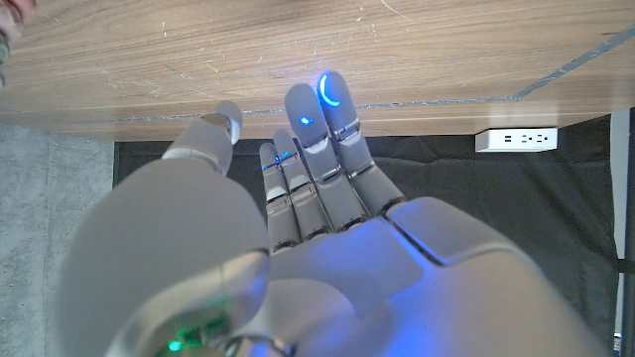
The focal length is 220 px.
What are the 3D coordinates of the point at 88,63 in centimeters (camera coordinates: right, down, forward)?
(-28.9, -14.2, 28.6)

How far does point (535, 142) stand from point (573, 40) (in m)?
0.40

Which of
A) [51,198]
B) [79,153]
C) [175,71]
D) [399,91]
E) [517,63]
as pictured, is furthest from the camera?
[79,153]

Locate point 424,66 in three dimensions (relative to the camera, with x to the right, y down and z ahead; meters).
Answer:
(0.135, -0.131, 0.269)

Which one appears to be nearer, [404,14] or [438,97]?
[404,14]

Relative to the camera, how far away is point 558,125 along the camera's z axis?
0.50m

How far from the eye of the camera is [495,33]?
20.9 cm

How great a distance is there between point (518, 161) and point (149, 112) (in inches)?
35.47

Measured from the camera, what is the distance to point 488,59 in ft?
0.83

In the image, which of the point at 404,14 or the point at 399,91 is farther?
the point at 399,91

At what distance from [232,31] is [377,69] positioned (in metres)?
0.17

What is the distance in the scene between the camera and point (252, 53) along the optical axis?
0.824 feet

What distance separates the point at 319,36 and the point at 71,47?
0.915 feet

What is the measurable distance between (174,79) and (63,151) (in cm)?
78.8

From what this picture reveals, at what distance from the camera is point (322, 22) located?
201 millimetres

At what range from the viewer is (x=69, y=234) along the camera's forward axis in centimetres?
78.6

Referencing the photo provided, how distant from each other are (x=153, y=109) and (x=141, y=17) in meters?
0.32

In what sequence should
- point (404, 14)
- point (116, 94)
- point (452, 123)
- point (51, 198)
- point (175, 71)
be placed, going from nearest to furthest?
point (404, 14)
point (175, 71)
point (116, 94)
point (452, 123)
point (51, 198)

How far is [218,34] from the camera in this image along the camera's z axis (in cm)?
22.1

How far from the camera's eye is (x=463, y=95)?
0.35 metres

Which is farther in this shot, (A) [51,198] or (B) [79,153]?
(B) [79,153]

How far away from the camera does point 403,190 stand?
24.99 inches

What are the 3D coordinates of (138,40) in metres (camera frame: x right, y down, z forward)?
(-0.183, -0.139, 0.233)
